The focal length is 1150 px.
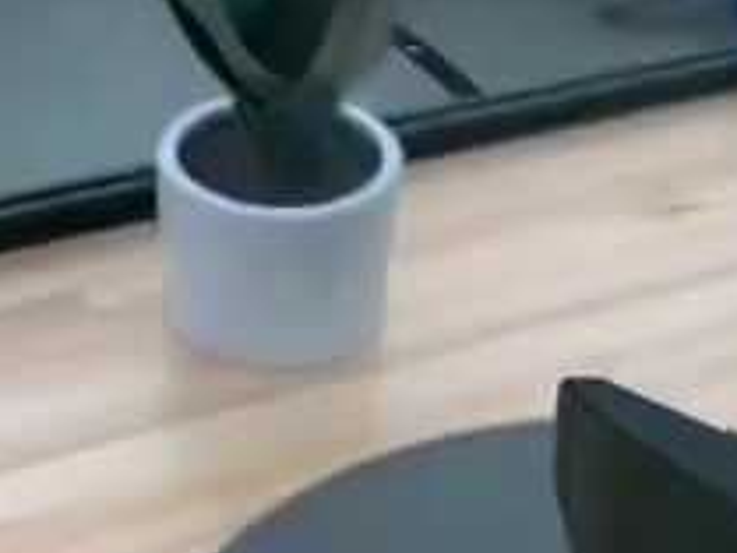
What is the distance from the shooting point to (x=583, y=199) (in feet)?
1.867

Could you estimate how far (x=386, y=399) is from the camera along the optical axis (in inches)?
17.49

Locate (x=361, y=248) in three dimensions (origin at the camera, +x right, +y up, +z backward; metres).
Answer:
(-0.004, 0.011, -0.435)

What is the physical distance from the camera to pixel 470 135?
0.598 meters

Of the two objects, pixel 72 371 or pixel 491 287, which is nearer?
pixel 72 371

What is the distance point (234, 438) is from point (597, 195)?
0.240 m

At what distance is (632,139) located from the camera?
0.620m

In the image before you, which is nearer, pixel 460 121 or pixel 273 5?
pixel 273 5

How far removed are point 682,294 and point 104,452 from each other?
25.6 cm

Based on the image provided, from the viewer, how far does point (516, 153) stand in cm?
60.2

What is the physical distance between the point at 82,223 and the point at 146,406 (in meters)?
0.121

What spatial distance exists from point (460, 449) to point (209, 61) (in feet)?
0.541

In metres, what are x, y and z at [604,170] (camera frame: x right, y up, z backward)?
(0.113, 0.053, -0.592)

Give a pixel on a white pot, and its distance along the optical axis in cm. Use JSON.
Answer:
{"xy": [273, 230], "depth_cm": 41.2}

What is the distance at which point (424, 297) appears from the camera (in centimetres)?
49.8

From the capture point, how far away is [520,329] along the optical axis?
0.485 meters

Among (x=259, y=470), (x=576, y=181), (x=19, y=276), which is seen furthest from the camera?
(x=576, y=181)

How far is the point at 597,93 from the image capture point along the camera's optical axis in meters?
0.627
